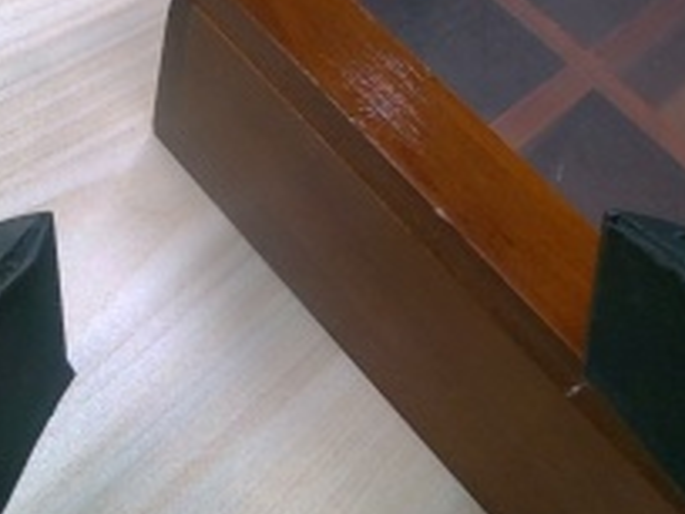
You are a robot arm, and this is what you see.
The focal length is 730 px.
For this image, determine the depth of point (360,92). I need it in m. 0.128
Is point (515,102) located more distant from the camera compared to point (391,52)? yes
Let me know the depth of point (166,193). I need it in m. 0.179
